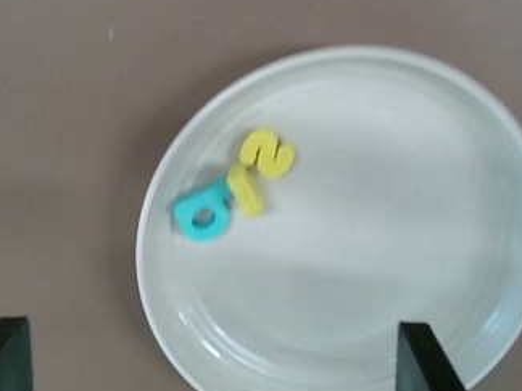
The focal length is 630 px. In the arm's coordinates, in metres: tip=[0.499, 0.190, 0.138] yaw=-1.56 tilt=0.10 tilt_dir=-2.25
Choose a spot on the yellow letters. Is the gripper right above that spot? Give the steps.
Yellow letters: pixel (260, 168)
Spot straight below the gripper: (211, 183)
Offset right in the picture ≈ 0.023 m
Offset up in the picture ≈ 0.006 m
Picture right, in the arm's axes = (cos(yaw), sin(yaw)) = (cos(-1.56), sin(-1.56)) = (0.011, -1.000)
Picture up, in the arm's axes = (-sin(yaw), cos(yaw)) = (1.000, 0.011)
Move = offset right × picture right + offset up × picture up = 0.023 × (0.011, -1.000) + 0.006 × (1.000, 0.011) = (0.006, -0.023) m
Target = tip + move = (0.499, 0.190) + (0.006, -0.023) = (0.505, 0.167) m
Length of the move = √(0.006² + (-0.023)²) = 0.024 m
Lined up (within 0.02 m)? 0.024 ≥ 0.02, so no
